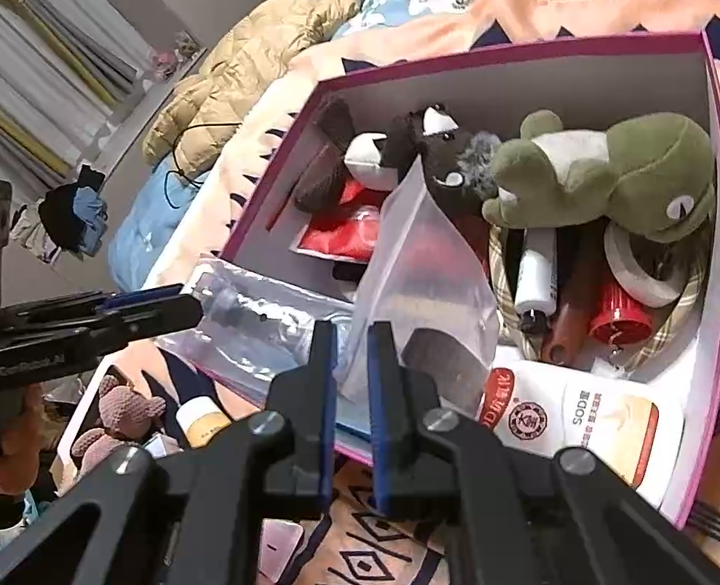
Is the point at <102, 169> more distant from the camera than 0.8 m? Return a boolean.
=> true
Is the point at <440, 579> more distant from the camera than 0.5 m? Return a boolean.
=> false
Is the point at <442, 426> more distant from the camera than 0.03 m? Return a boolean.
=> true
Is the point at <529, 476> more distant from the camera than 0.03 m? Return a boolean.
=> true
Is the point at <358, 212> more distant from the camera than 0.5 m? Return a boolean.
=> false
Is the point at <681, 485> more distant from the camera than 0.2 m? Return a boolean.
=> false
